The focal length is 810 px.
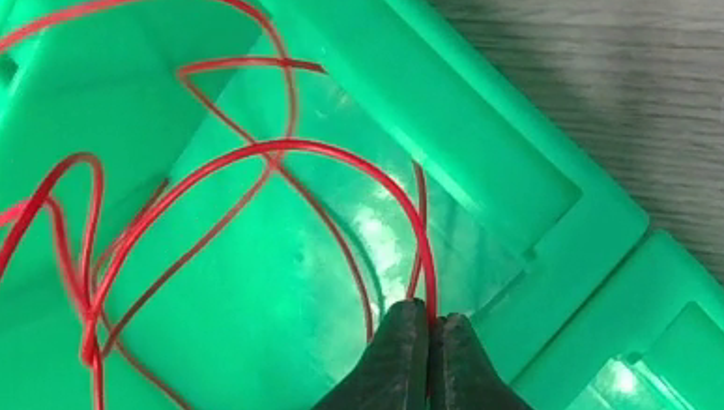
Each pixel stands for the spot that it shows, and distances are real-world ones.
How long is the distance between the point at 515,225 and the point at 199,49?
9.4 centimetres

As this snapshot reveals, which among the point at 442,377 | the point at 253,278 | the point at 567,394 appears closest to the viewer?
the point at 442,377

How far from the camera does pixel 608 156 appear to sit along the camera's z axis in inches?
7.86

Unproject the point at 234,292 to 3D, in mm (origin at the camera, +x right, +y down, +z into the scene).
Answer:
(-39, 28, 258)

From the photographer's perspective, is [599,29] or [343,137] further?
[343,137]

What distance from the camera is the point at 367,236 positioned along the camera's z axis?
0.23 metres

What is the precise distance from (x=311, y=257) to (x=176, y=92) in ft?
0.20

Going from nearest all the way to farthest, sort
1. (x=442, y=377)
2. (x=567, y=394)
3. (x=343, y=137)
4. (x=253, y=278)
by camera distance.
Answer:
(x=442, y=377), (x=567, y=394), (x=343, y=137), (x=253, y=278)

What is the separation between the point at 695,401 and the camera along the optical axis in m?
0.16

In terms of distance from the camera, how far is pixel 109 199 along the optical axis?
0.787 feet

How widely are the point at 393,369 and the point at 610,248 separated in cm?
7.4

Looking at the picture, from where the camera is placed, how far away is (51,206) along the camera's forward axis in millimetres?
216

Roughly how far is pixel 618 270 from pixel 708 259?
0.04 meters

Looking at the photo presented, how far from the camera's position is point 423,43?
0.18 m

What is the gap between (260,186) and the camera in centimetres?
24.4

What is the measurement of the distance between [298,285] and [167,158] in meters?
0.05

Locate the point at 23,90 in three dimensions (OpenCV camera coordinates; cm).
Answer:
(-6.9, -2.3, 17.5)

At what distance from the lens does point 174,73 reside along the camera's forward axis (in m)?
0.21

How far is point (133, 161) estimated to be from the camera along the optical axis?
0.23 meters

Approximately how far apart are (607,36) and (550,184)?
48mm

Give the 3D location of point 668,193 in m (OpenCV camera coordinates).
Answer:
(0.077, -0.003, 0.195)

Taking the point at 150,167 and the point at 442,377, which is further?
the point at 150,167

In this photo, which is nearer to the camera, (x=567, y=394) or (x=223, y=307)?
(x=567, y=394)
